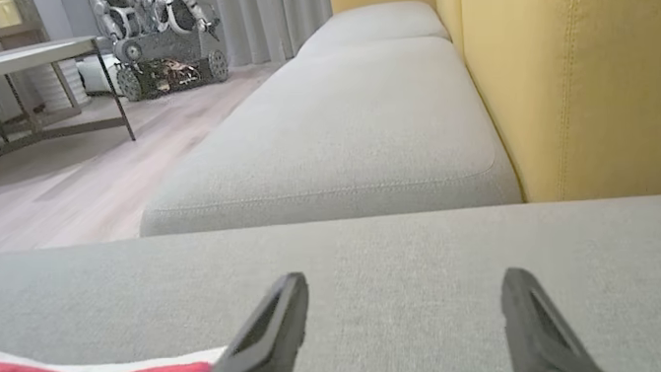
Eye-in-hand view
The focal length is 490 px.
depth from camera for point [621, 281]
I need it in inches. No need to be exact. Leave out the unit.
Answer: 12
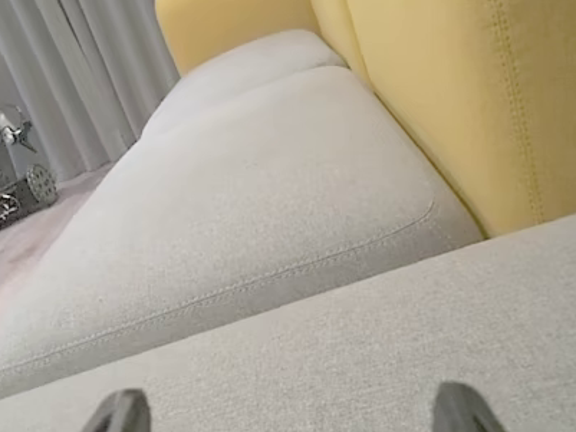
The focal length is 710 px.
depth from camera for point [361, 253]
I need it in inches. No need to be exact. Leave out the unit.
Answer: 26
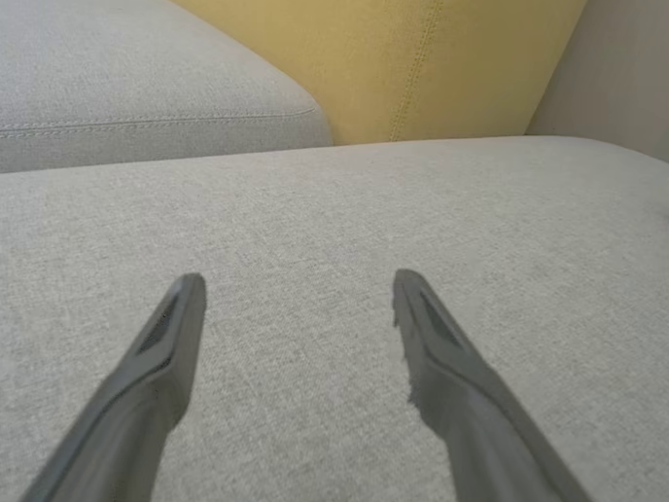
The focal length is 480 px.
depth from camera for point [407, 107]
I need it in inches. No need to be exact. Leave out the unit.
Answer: 23
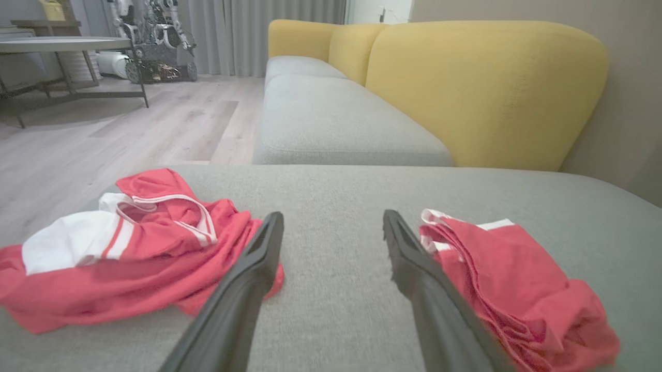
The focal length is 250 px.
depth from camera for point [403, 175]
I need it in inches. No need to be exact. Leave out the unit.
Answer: 18
